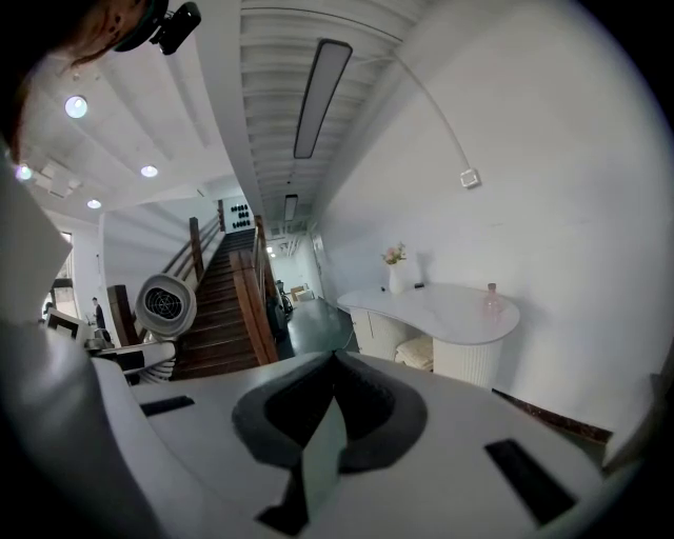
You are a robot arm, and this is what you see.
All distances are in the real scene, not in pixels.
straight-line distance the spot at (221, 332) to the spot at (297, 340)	120 centimeters
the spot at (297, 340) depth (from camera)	248 centimeters
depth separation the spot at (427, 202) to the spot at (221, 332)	74 centimeters
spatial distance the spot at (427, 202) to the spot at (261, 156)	199 centimeters
